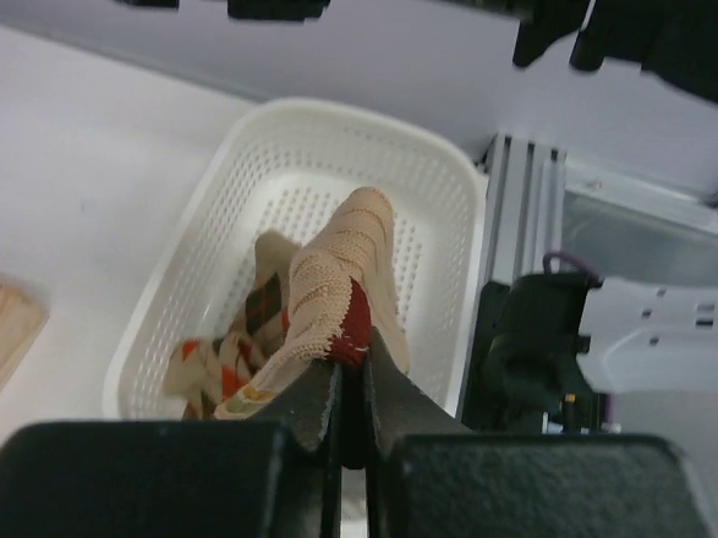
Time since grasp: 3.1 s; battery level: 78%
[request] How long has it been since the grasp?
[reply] 3.1 s
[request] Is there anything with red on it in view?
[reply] Yes, there is.
[request] How far into the scene is the surface at (677,378), counting from the camera (mm)? Number only.
[reply] 274
[request] 1000 mm — is the surface at (125,86) closer than that to the camera?
[reply] Yes
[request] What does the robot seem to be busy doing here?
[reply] It seems to be moving socks into or out of a white basket.
[request] What is the Euclidean distance between the surface at (325,428) and the tan sock at (341,270) (mm)? Number only.
[reply] 61
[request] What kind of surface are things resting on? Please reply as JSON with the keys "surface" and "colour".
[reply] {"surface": "flat tabletop", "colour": "white"}
[request] Identify whichever of the tan sock at (341,270) and the white basket at (328,116) lies farther from the camera.
[reply] white basket
